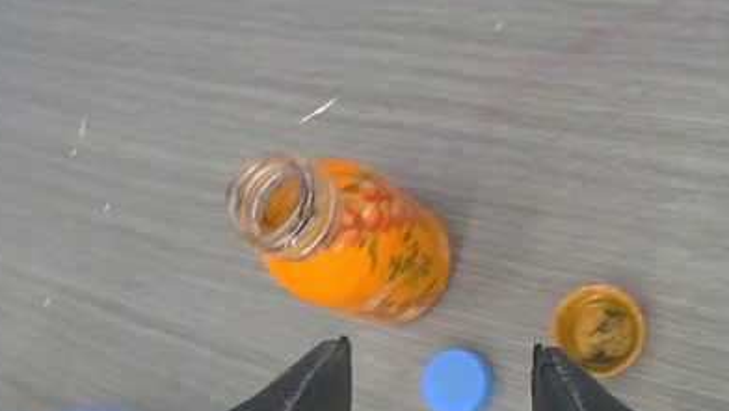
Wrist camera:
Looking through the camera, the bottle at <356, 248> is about 0.288 meters away.
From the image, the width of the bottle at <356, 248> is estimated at 0.060 meters.
